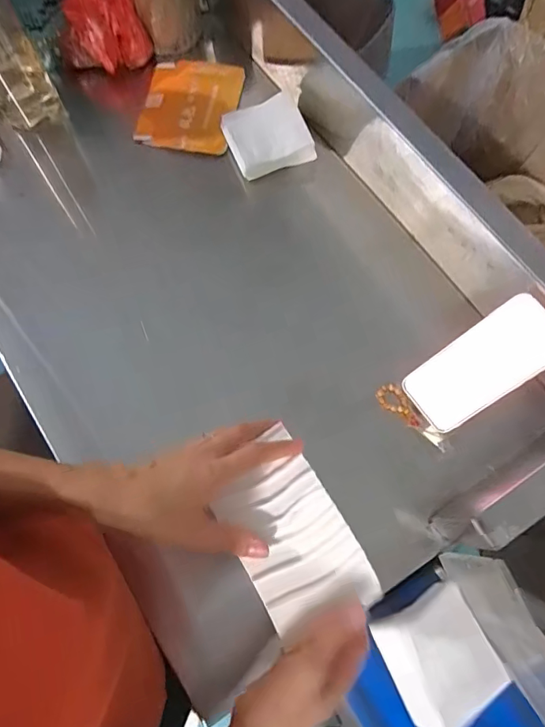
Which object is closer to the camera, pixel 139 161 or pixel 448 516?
pixel 448 516

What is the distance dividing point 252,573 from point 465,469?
263 mm

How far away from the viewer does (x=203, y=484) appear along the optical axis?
349 mm

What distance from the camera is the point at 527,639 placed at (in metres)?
0.365

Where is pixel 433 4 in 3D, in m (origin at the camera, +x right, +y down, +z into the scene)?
(0.604, -1.340, 1.854)

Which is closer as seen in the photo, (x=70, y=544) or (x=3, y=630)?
(x=3, y=630)

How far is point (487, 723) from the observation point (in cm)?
42.9

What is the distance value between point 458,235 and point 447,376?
0.154 metres

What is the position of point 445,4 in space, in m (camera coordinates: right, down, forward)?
(0.642, -1.325, 1.833)

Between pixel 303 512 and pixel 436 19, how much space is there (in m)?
2.195

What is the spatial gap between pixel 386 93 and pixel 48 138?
1.535 feet

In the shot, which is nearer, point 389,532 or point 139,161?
point 389,532

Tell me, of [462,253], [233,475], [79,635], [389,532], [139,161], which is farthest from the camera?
[139,161]

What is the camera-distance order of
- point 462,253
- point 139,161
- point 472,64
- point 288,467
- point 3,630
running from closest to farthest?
point 3,630 → point 288,467 → point 462,253 → point 139,161 → point 472,64

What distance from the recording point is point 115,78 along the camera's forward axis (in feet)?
2.201

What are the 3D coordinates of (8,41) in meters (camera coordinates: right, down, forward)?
(-0.346, -0.411, 0.604)

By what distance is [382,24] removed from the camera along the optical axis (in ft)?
3.230

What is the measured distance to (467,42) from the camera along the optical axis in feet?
2.690

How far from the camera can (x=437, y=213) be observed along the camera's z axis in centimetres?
52.9

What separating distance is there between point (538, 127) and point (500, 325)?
62.4 cm

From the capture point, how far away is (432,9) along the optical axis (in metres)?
1.865

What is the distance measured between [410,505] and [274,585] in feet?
0.617

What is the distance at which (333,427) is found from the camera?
518 mm
